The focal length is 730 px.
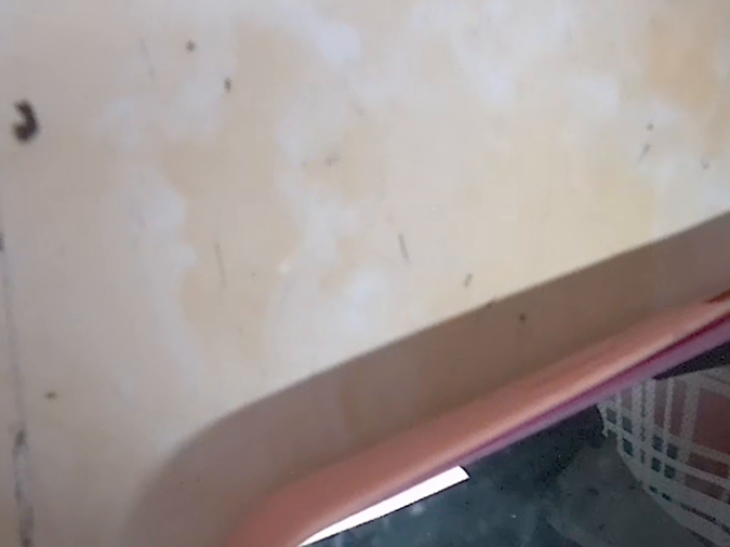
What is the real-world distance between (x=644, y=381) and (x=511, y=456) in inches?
0.98

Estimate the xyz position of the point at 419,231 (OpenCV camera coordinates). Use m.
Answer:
(0.007, -0.005, 0.103)

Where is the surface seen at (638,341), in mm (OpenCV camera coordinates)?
(41, 10, 112)

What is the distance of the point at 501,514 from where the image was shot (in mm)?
98

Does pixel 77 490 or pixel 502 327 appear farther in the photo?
pixel 502 327

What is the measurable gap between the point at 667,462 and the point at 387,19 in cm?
7.3

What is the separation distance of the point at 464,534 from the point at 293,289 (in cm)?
3.8

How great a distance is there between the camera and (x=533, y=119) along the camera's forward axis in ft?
0.37

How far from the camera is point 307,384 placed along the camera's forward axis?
0.10 meters

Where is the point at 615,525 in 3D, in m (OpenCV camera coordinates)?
(0.037, 0.035, 0.108)

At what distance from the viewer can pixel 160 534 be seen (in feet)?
0.29

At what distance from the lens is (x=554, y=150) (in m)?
0.11

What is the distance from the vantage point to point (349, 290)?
98 millimetres

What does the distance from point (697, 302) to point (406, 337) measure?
2.31 inches

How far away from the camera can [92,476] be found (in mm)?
83

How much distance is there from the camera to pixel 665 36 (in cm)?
12.3

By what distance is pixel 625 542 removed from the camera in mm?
109

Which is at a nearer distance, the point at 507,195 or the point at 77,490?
the point at 77,490

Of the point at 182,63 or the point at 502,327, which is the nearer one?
the point at 182,63

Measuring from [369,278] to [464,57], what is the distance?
32mm

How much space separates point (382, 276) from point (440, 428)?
0.02 meters
